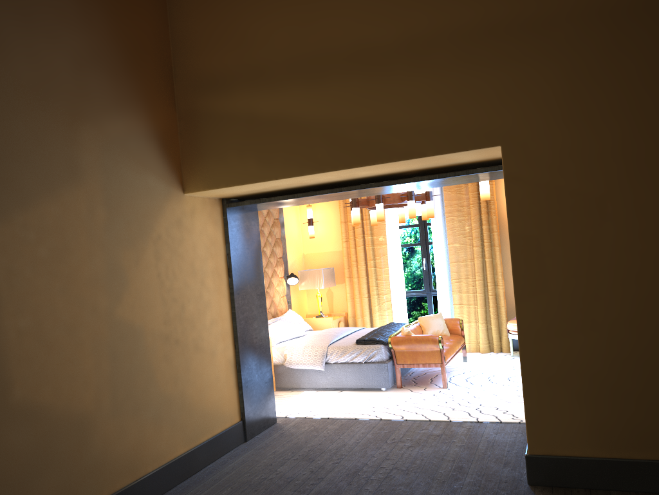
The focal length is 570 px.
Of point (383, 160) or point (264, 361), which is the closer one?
point (383, 160)

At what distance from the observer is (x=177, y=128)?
15.2ft

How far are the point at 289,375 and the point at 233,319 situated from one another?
2.03 meters

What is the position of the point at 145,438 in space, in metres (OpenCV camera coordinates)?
(-1.29, 1.25, 3.98)

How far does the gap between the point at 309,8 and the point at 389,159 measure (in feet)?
4.20

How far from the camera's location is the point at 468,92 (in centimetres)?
376

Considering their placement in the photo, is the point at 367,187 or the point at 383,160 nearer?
the point at 383,160

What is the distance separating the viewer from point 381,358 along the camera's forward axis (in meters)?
6.53

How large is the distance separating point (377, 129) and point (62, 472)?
294cm

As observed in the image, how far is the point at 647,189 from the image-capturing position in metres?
3.39

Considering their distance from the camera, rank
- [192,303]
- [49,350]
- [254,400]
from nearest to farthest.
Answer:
[49,350] < [192,303] < [254,400]

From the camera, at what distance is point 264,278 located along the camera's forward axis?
8.06 meters

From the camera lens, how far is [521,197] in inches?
144

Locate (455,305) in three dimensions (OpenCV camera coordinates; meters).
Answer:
(1.88, 0.68, 8.48)

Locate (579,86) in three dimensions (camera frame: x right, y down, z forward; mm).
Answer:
(1539, -1066, 3511)

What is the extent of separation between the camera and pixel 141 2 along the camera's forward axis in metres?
4.34

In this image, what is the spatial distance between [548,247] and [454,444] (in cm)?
188

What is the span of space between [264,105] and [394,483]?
9.48ft

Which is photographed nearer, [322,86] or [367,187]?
[322,86]

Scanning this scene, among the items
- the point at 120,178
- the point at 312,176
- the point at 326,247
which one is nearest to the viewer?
the point at 120,178

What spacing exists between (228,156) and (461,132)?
180 cm

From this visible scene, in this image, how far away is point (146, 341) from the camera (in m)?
4.08

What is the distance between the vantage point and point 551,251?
142 inches
